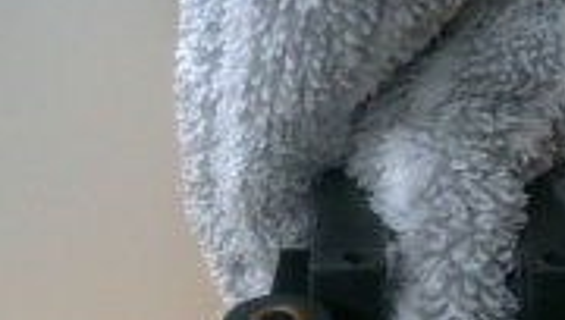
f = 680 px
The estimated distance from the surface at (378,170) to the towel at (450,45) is 1.8 cm.
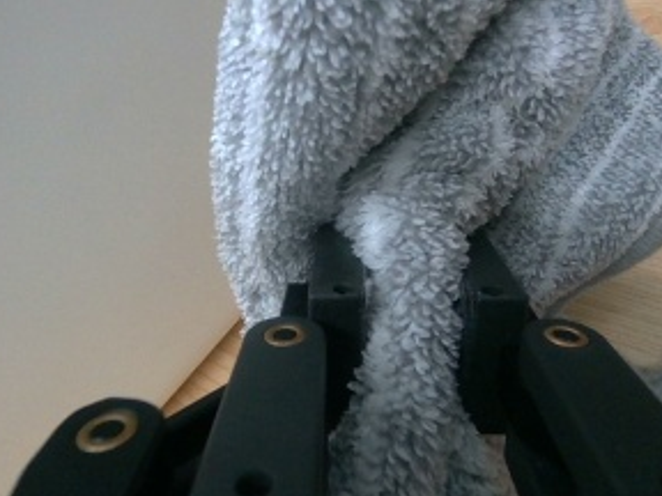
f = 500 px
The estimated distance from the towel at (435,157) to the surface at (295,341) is 3.9 cm.
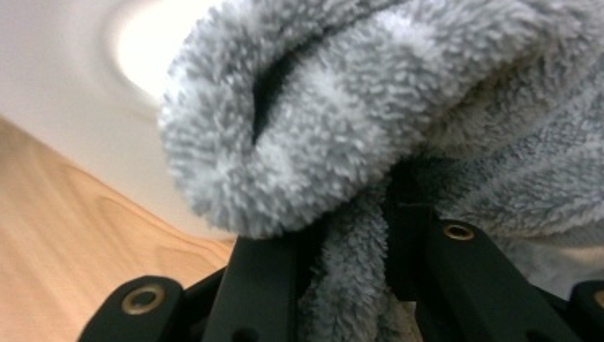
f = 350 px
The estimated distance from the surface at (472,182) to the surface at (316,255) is 4.9 cm.
